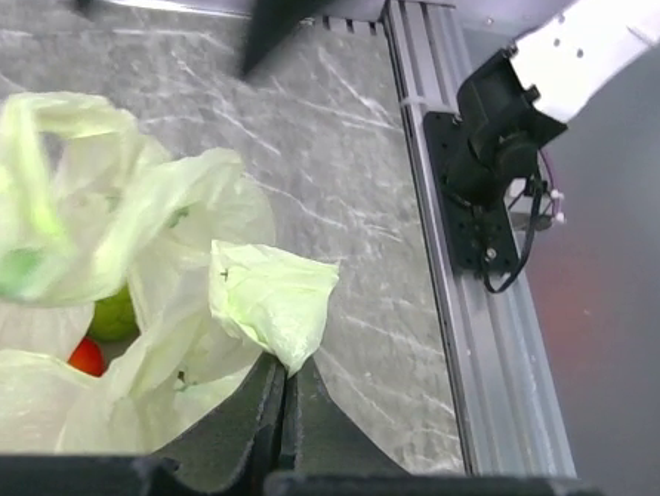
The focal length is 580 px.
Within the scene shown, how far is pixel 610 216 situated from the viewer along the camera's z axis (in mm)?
645

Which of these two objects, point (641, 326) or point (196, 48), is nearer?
point (641, 326)

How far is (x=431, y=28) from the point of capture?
74.0 centimetres

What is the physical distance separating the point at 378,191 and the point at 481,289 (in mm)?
140

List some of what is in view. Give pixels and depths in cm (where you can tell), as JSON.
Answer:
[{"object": "bag", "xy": [273, 298], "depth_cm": 12.9}, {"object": "green fruit", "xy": [108, 316]}]

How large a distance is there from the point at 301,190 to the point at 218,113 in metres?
0.121

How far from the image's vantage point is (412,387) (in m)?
0.488

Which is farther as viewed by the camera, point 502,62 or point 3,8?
point 3,8

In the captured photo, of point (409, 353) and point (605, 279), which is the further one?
point (605, 279)

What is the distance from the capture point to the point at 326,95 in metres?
0.644

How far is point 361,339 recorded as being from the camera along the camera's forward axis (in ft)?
1.645

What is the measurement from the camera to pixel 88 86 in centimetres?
57.8

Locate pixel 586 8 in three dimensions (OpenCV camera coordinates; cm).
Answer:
(18.6, -17.3, 43.6)

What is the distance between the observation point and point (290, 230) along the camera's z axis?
54.4cm

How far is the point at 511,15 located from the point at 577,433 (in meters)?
0.553

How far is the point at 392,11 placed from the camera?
29.19 inches

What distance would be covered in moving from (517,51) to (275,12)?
340 mm

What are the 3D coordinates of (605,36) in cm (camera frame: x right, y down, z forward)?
(19.9, -15.2, 43.2)
